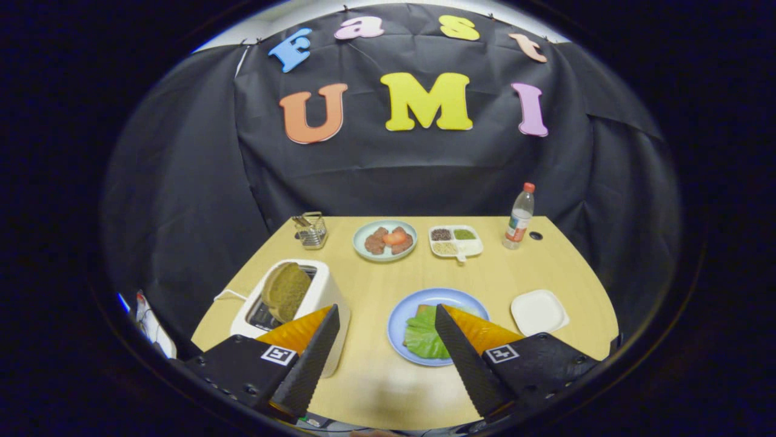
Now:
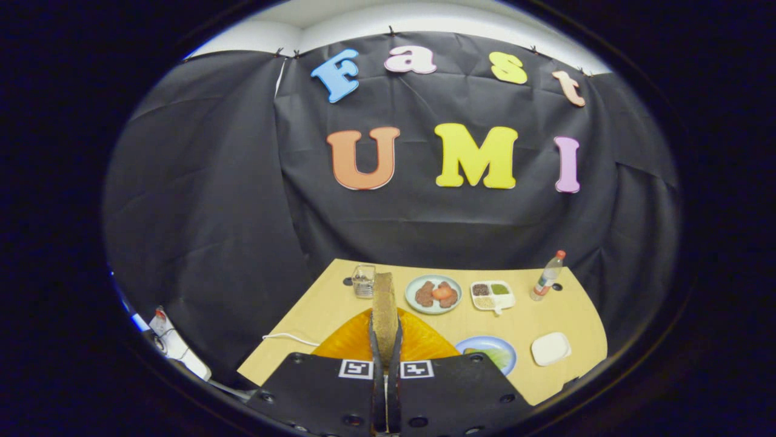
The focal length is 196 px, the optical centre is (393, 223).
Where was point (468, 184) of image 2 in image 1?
[421, 126]
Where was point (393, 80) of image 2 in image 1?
[342, 46]
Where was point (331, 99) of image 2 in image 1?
[284, 70]
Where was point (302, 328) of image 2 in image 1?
[247, 286]
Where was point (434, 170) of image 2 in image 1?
[383, 117]
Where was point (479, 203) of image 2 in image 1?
[435, 146]
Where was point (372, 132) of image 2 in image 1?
[321, 90]
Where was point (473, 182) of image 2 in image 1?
[425, 124]
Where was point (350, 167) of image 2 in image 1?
[301, 123]
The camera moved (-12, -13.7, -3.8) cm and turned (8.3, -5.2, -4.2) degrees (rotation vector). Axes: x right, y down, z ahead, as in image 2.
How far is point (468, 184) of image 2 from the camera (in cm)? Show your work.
Match in image 1: (421, 126)
Lens distortion: too large to triangulate
Depth ≈ 77.7 cm
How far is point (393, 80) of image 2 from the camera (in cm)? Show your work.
Match in image 1: (342, 46)
Lens distortion: too large to triangulate
Depth ≈ 63.6 cm
